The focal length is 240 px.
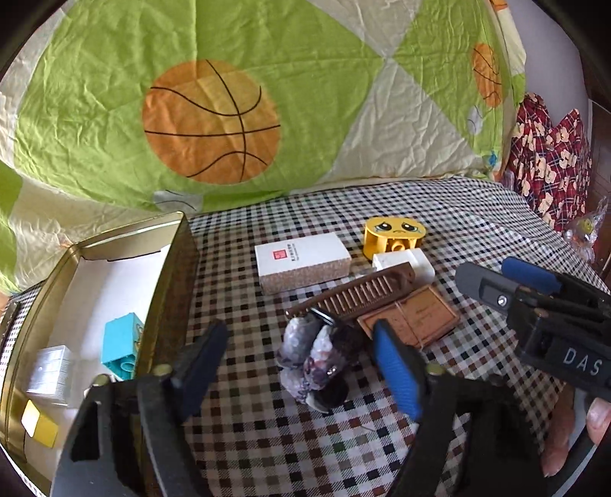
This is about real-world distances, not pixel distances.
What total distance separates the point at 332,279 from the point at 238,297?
0.084 meters

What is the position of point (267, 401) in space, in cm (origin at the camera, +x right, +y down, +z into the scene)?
(-1.9, 8.8, 12.8)

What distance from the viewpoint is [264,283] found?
0.188 m

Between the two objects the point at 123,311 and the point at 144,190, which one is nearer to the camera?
the point at 123,311

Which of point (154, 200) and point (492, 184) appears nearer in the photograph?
point (154, 200)

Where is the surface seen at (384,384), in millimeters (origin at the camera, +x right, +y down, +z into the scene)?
(56, 81, 131)

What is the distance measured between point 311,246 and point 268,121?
0.517ft

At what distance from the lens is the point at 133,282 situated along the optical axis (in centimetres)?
20.9

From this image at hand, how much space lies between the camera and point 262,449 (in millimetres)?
103

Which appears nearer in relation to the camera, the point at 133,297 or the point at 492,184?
the point at 133,297

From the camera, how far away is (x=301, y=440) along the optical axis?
107mm

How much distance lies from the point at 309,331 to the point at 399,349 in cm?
3.9

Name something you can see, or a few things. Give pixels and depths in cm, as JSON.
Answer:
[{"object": "gold tin", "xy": [172, 275], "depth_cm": 16.3}, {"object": "teal block", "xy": [122, 344], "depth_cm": 11.8}, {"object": "white block", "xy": [421, 264], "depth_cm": 18.2}, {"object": "basketball quilt", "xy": [214, 122], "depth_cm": 21.2}, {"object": "brown card pack", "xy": [412, 317], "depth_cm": 14.9}, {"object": "yellow sad-face block", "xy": [393, 233], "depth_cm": 20.5}]

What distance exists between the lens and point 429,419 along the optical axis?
47 mm

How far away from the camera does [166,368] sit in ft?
0.225

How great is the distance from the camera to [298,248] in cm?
20.3

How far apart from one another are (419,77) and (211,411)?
0.466 meters

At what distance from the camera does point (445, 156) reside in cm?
34.5
